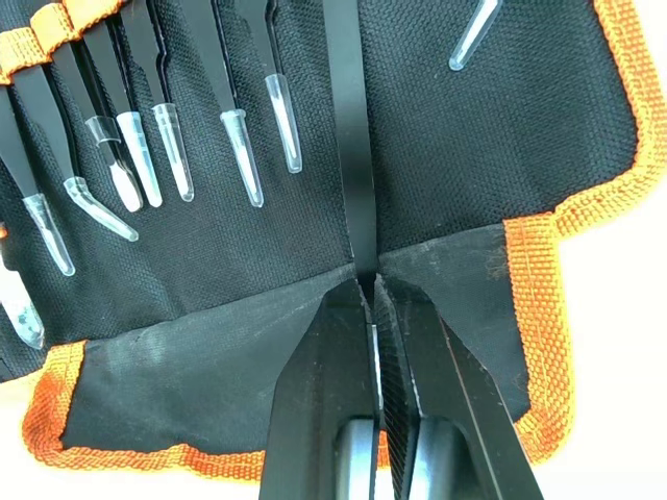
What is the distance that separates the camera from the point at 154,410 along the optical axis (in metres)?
0.125

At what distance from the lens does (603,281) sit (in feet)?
0.292

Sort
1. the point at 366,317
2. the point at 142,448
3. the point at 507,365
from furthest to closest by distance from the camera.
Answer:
the point at 142,448
the point at 507,365
the point at 366,317

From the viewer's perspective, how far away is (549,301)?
9.1 cm

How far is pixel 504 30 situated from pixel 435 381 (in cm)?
7.9

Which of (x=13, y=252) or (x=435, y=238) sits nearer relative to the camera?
(x=435, y=238)

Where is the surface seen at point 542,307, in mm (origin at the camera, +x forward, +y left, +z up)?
(92, -48, -14)

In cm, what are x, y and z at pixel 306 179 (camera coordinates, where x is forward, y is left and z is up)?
(10.9, 0.7, 1.8)

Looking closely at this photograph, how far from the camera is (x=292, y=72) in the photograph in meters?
0.105

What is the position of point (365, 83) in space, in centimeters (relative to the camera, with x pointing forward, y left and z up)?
(10.0, -0.8, 4.0)

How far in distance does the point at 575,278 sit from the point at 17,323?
0.164 metres

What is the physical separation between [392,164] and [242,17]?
0.176 feet

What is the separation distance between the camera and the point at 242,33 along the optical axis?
4.09 inches

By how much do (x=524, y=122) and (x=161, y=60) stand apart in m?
0.096

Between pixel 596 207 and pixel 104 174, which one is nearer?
pixel 596 207

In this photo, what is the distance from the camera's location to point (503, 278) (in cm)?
9.8

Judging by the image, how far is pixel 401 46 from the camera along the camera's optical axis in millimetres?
97

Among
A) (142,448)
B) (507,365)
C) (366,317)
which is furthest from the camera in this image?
(142,448)

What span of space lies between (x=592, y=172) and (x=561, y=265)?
21 mm

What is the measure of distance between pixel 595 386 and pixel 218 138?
11.4cm

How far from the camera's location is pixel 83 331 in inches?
5.30

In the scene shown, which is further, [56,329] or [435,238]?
[56,329]

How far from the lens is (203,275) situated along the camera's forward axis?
0.401ft
